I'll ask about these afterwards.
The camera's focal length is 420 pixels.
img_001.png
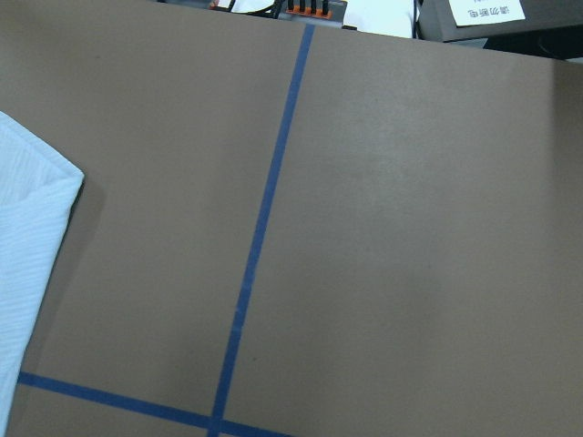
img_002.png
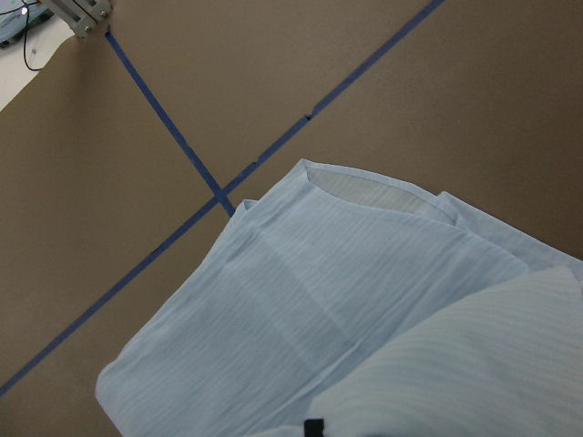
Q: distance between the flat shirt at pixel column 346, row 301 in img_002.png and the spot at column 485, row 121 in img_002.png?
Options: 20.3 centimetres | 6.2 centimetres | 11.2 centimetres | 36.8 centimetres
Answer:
20.3 centimetres
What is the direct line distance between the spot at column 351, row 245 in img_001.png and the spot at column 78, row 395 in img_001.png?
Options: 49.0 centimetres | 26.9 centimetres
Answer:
26.9 centimetres
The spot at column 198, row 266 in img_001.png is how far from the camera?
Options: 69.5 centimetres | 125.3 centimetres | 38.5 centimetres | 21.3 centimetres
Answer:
38.5 centimetres
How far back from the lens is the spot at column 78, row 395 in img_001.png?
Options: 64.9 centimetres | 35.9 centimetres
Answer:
35.9 centimetres
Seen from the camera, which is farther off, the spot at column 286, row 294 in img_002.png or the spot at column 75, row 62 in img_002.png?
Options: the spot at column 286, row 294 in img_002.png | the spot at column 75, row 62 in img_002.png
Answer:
the spot at column 75, row 62 in img_002.png
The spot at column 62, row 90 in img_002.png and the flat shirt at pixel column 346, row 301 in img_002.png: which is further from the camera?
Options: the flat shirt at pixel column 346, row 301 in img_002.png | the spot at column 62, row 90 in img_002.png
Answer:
the spot at column 62, row 90 in img_002.png
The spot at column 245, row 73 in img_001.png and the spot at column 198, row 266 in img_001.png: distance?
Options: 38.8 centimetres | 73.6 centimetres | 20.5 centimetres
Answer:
20.5 centimetres
